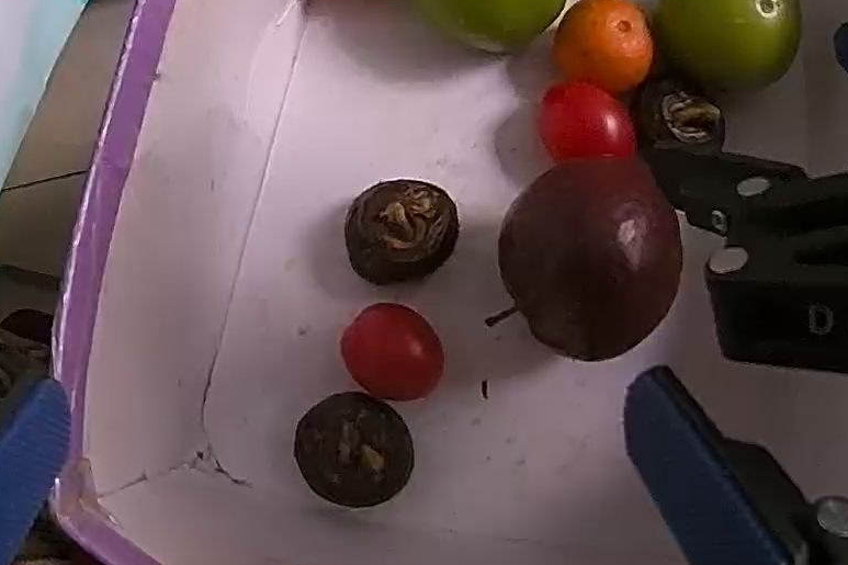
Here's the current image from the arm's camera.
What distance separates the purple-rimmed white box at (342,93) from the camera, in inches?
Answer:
10.9 in
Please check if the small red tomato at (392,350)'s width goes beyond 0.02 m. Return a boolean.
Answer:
true
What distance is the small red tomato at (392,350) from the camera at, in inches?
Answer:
8.8 in
